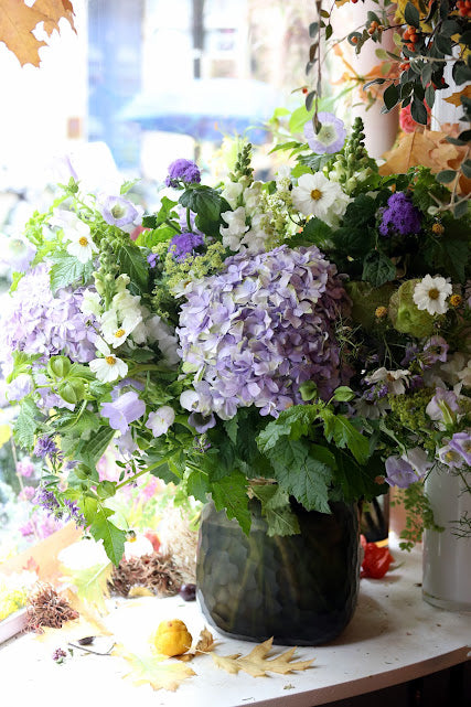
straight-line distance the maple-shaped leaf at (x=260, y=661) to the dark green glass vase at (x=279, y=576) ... 0.10 metres
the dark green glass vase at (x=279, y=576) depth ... 1.42 metres
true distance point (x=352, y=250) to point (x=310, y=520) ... 0.31 metres
